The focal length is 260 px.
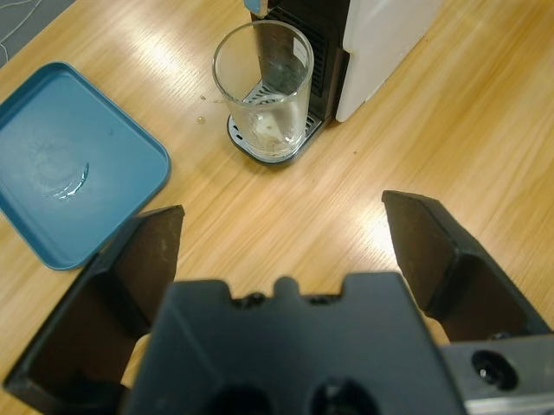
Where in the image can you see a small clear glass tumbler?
[264,91]

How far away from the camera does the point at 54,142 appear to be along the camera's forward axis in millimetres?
298

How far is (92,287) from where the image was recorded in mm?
70

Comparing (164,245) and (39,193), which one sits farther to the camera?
(39,193)

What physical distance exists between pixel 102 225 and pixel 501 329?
0.33m

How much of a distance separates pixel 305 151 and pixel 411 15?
15.0 cm

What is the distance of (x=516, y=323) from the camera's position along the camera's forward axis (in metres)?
0.06

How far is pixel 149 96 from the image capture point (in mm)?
308

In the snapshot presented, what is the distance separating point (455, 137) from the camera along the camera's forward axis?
0.28 meters

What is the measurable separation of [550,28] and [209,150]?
46.5cm

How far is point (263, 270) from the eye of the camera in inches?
10.20

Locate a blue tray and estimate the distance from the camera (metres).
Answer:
(70, 165), 0.291 metres

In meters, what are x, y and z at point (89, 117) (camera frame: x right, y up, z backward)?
(-0.230, 0.128, -0.303)

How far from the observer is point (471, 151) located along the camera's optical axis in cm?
27.6

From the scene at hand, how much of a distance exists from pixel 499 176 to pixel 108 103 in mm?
444

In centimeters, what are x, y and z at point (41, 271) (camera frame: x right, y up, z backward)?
(-25.5, -5.0, -26.8)

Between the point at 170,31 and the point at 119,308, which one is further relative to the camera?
the point at 170,31

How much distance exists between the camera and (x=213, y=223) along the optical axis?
0.27 metres

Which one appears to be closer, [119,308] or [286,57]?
[119,308]
